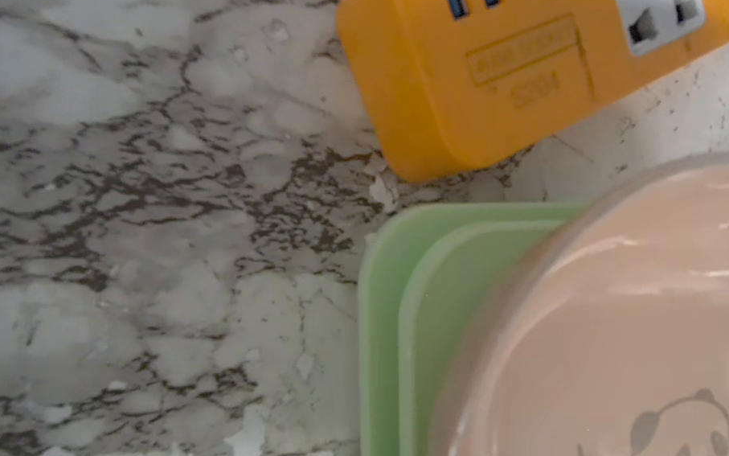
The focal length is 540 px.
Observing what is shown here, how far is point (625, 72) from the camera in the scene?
0.14m

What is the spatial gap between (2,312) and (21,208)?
0.02 m

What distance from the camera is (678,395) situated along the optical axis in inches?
4.86

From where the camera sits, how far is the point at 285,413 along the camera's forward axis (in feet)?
0.43

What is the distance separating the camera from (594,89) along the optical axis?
0.432 ft

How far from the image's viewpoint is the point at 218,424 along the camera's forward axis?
127 mm

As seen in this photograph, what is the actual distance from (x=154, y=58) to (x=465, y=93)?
6.7 centimetres

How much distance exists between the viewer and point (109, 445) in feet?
0.39

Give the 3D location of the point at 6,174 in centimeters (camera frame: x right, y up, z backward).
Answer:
(-6.9, 0.9, -11.3)

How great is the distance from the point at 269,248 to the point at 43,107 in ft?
0.17

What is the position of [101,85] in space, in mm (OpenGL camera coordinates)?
(-54, 27, -120)

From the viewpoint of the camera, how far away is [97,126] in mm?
119

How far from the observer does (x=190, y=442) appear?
0.12 metres

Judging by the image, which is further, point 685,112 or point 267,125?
point 685,112

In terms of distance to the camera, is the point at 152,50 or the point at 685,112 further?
the point at 685,112

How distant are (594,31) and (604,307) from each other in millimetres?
64

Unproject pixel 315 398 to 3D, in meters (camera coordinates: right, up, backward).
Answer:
(-0.012, -0.040, -0.135)

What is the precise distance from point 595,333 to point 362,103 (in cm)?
7.7

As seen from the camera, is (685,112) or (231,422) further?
(685,112)

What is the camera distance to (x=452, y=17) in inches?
4.58
